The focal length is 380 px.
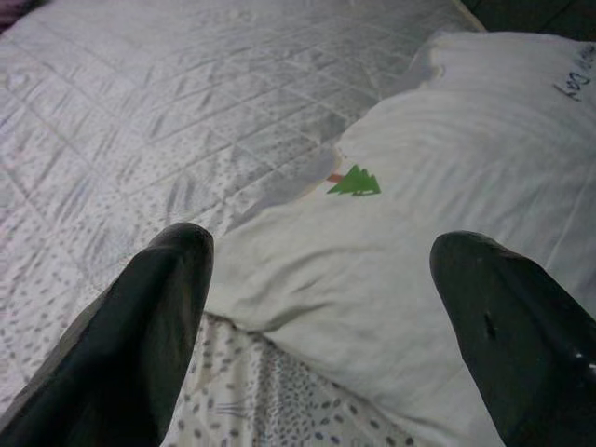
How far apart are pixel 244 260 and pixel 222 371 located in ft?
0.374

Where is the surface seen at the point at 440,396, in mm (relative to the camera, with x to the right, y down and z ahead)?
(103, 126, 277)

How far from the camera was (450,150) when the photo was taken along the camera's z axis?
0.352m

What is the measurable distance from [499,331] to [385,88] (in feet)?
2.451

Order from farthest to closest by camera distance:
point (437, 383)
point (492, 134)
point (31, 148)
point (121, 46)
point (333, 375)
point (121, 46) → point (31, 148) → point (492, 134) → point (333, 375) → point (437, 383)

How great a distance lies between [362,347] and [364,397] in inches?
1.78

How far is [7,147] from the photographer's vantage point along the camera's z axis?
639 millimetres

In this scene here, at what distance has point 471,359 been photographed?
85mm

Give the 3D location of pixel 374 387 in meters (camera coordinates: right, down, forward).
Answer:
(0.059, 0.129, 0.299)

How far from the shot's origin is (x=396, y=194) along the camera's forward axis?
335 mm

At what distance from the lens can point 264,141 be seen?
63.3 centimetres

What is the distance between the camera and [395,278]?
0.993 feet

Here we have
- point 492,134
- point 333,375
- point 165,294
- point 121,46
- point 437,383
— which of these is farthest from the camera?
point 121,46

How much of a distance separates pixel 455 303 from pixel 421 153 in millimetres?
288

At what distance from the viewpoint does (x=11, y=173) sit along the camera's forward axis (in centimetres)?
59.0

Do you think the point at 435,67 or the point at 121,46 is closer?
the point at 435,67

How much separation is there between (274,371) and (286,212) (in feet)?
0.514

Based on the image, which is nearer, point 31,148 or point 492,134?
point 492,134

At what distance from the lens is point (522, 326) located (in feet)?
0.214

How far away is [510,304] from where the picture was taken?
6.9 centimetres

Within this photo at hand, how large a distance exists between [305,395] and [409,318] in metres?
0.136

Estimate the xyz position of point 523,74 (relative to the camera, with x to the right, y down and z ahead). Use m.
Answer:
(0.252, -0.170, 0.421)

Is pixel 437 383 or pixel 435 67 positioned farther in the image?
pixel 435 67
